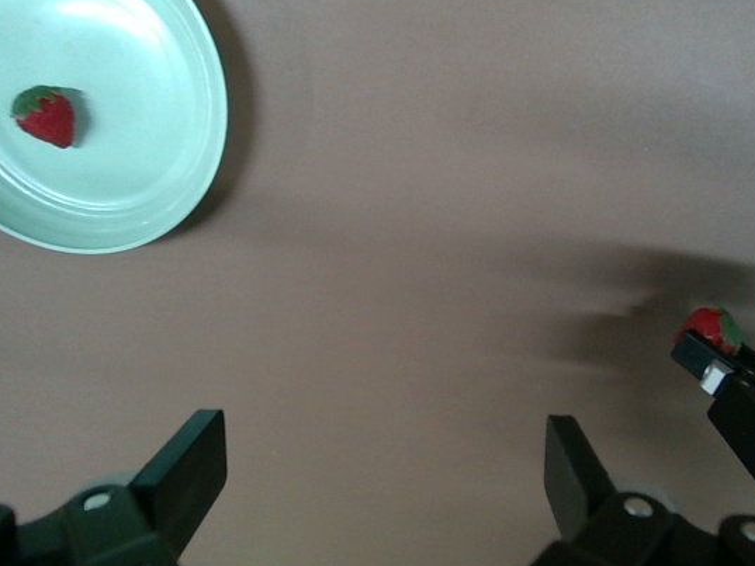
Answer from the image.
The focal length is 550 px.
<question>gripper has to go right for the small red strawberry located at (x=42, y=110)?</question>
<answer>No</answer>
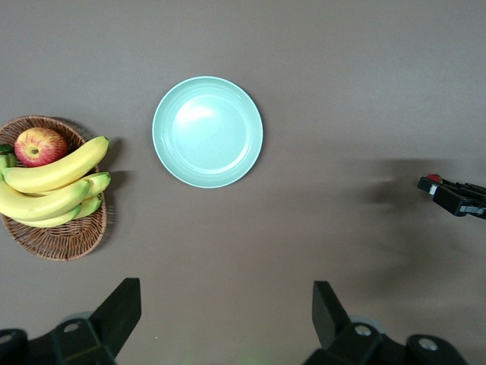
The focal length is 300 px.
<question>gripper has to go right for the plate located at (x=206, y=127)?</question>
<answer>No</answer>
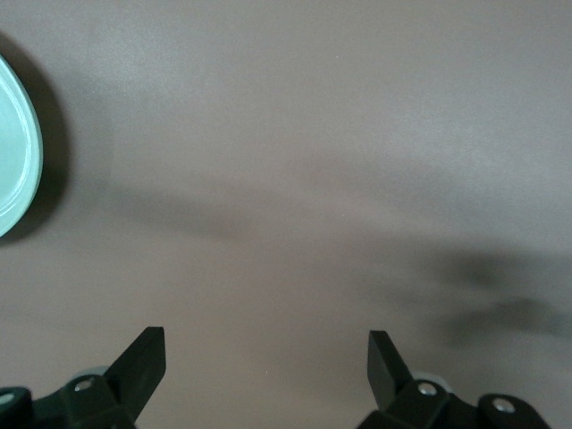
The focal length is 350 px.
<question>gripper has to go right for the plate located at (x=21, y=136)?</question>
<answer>No</answer>
